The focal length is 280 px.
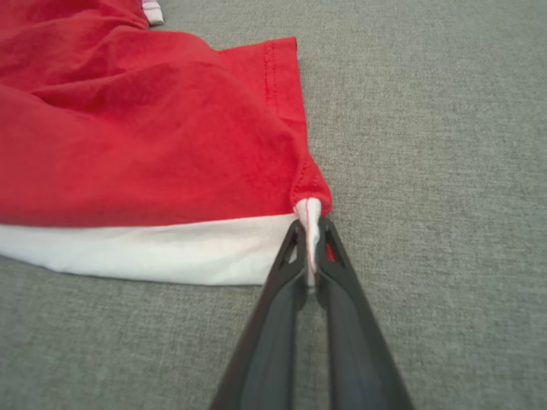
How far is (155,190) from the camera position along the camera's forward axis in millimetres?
113

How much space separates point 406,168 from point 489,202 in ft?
0.11

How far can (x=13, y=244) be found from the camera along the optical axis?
4.74 inches

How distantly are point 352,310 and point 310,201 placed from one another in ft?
0.13

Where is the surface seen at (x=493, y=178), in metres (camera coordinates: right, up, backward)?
(0.089, 0.011, -0.105)

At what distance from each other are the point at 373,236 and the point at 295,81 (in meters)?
0.09

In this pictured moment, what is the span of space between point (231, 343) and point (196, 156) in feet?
0.23

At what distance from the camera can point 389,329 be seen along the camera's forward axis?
86 mm

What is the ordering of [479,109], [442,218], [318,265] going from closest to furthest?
[318,265]
[442,218]
[479,109]

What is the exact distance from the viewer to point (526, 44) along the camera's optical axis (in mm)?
152

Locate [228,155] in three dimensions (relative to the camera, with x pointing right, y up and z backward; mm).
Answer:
(-17, 19, -111)

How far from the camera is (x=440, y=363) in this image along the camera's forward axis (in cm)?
8.0

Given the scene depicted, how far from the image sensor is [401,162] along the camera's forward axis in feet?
0.38

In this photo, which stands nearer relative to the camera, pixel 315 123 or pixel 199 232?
pixel 199 232

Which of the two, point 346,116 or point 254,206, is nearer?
point 254,206

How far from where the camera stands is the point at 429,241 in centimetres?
9.7

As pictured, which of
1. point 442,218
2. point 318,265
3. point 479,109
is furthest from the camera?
point 479,109

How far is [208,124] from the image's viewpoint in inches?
4.46

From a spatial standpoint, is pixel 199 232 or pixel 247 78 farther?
pixel 247 78

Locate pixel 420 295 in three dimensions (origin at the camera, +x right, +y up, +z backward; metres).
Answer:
(0.049, -0.030, -0.089)

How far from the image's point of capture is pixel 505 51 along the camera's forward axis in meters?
0.15

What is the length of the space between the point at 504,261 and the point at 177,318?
115mm

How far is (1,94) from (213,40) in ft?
0.38
